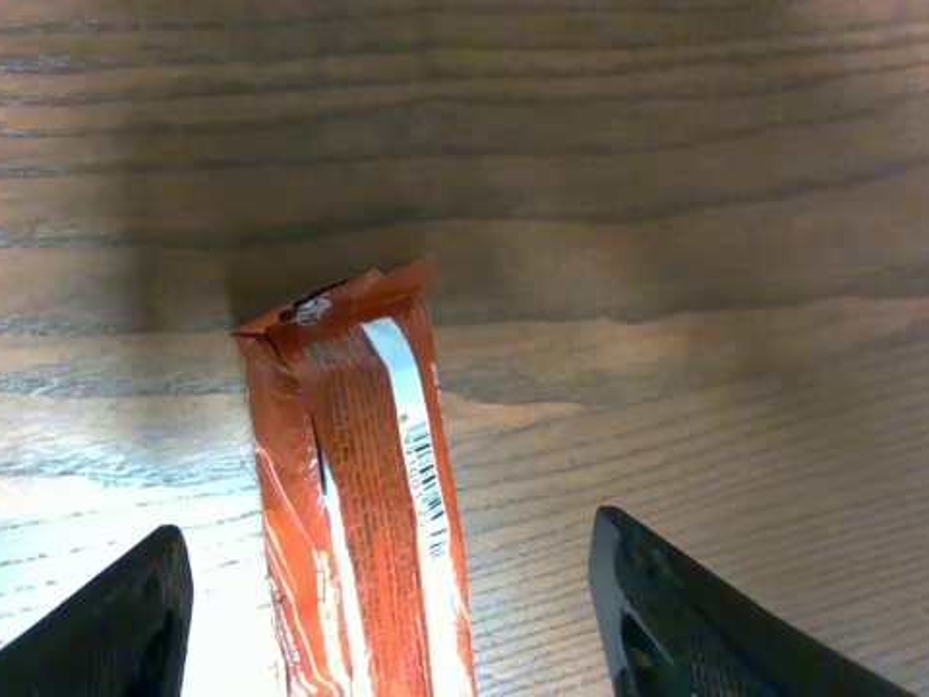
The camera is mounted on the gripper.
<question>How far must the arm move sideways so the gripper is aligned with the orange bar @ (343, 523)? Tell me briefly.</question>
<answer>From here, 0.2 inches to the left.</answer>
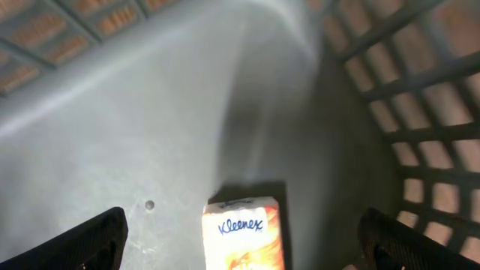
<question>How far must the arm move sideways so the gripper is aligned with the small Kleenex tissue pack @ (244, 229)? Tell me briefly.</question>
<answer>From here, 0.1 inches to the right.</answer>
